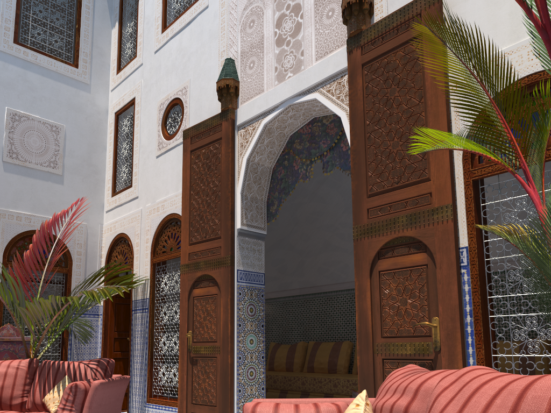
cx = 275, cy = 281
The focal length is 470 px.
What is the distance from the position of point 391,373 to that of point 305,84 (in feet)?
7.20

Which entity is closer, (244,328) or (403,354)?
(403,354)

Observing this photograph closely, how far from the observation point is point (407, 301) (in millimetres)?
2344

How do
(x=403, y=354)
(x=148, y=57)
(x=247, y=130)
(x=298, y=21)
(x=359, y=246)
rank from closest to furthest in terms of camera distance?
(x=403, y=354) < (x=359, y=246) < (x=298, y=21) < (x=247, y=130) < (x=148, y=57)

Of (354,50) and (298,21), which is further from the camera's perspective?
(298,21)

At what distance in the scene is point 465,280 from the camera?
2194 millimetres

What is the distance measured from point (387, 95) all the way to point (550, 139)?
0.87 metres

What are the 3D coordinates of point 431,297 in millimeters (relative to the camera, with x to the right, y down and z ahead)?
(747, 77, 2251)

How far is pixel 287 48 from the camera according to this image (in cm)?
324

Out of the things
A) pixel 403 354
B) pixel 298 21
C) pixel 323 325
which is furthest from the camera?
pixel 323 325

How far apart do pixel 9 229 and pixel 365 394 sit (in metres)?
4.28

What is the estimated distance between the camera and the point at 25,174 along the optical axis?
15.2 ft

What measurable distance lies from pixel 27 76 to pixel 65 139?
675 millimetres

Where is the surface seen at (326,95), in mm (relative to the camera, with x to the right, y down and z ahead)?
(320, -1154, 2931)

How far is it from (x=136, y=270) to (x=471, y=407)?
408 centimetres

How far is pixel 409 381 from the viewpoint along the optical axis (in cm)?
128

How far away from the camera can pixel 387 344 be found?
7.87 ft

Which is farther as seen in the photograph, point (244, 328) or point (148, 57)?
point (148, 57)

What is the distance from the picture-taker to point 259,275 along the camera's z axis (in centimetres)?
356

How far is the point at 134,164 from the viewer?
187 inches

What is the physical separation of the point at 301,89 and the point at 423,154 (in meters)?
1.12

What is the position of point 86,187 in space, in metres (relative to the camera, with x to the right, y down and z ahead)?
(-2.03, -1.00, 5.07)

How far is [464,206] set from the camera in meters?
2.23
